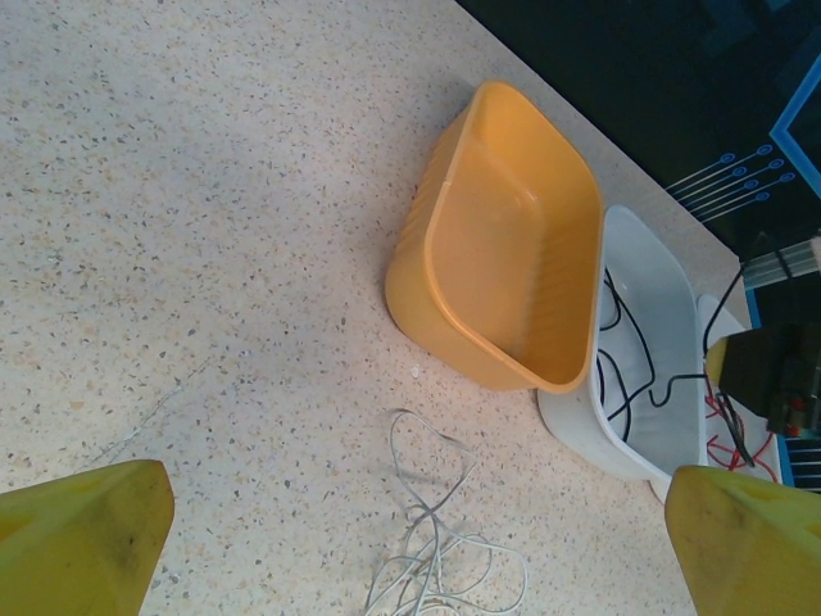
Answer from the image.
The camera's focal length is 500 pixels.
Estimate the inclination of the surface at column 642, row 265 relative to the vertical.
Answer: ~7 deg
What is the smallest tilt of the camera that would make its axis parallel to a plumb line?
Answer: ~42 deg
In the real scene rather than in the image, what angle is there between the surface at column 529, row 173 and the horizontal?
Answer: ~80 deg
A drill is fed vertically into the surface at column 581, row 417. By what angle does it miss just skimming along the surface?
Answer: ~13 deg
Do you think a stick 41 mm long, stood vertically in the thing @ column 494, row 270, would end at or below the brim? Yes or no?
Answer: Yes
